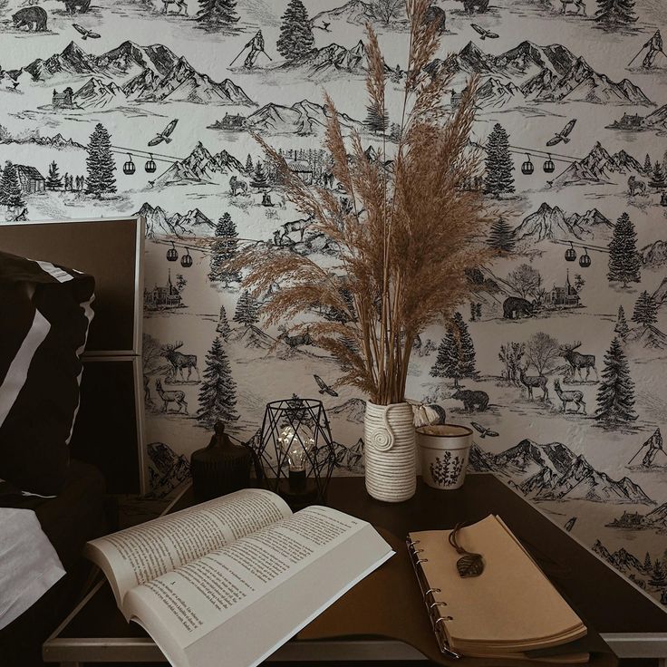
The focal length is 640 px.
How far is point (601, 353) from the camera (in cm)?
96.7
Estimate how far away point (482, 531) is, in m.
0.698
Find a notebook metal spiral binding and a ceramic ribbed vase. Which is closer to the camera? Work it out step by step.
Notebook metal spiral binding: pixel (430, 600), depth ≈ 60.2 cm
Ceramic ribbed vase: pixel (390, 451), depth ≈ 80.6 cm
Depths: 60.2 < 80.6
Closer: notebook metal spiral binding
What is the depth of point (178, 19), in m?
0.949
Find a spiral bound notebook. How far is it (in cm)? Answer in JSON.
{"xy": [493, 598], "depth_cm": 59.9}
